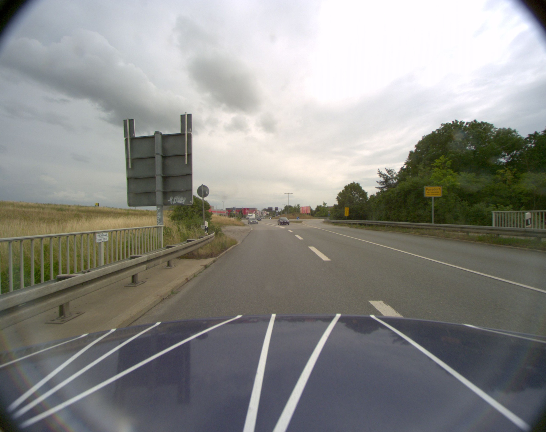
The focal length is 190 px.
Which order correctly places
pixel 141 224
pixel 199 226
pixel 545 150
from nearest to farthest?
pixel 199 226 → pixel 141 224 → pixel 545 150

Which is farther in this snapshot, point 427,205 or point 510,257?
point 427,205

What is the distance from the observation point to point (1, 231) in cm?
1061

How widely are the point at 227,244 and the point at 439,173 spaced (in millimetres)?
18765

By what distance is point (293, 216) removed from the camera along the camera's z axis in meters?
69.6

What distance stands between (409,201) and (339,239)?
11846 mm

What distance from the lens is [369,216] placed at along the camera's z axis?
42.8m

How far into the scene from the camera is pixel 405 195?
19389mm

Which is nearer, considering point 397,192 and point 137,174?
point 137,174

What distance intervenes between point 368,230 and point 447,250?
1026 centimetres

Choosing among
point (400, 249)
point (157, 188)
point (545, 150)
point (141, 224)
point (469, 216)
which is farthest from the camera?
point (545, 150)

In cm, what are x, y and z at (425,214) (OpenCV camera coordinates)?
(1327, -35, 1680)

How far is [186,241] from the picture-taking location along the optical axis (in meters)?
7.25

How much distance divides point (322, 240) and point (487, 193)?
49.5 feet

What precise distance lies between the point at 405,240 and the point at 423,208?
9.01m

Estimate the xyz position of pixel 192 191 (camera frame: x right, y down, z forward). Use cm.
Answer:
(-395, -130, 924)

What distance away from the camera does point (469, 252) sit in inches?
294

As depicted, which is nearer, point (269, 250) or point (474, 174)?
point (269, 250)

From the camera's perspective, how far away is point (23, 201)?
118 feet

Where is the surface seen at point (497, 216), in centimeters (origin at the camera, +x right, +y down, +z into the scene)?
(1267, -8, 1088)

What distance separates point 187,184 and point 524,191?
23533 millimetres

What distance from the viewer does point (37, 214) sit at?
74.1 feet

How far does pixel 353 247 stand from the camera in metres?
9.00
